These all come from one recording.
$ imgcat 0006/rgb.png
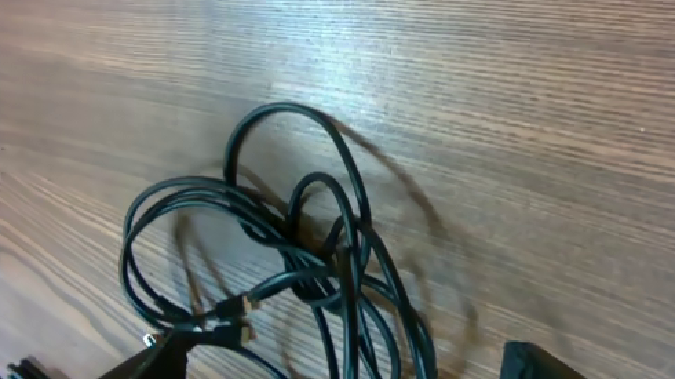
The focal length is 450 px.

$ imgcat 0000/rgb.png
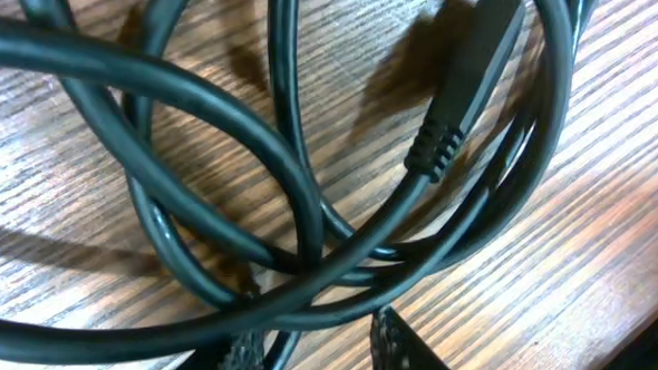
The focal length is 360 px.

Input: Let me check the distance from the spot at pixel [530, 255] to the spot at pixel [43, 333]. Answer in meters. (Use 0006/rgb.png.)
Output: The distance from the spot at pixel [530, 255] to the spot at pixel [43, 333] is 0.530 m.
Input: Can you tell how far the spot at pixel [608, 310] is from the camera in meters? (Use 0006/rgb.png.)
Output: Looking through the camera, the spot at pixel [608, 310] is about 0.207 m away.
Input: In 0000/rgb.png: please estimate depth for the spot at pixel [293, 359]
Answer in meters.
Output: From the lens, the spot at pixel [293, 359] is about 0.106 m away.
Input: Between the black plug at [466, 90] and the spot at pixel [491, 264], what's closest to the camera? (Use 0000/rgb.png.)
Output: Checking the black plug at [466, 90] against the spot at pixel [491, 264], the one with less depth is the black plug at [466, 90].
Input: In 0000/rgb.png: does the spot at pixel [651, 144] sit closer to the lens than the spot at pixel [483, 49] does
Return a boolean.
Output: False
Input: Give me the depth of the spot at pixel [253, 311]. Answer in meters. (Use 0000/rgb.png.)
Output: The camera sees the spot at pixel [253, 311] at a depth of 0.073 m.
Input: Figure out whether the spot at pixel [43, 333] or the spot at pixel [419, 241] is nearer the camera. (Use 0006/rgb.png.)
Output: Weighing the spot at pixel [419, 241] against the spot at pixel [43, 333] for camera distance, the nearer is the spot at pixel [419, 241].
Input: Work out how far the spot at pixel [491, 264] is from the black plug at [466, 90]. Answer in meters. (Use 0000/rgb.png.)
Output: Between the spot at pixel [491, 264] and the black plug at [466, 90], the distance is 0.079 m.
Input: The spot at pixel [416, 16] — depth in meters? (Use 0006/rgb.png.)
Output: In camera coordinates, the spot at pixel [416, 16] has a depth of 0.242 m.
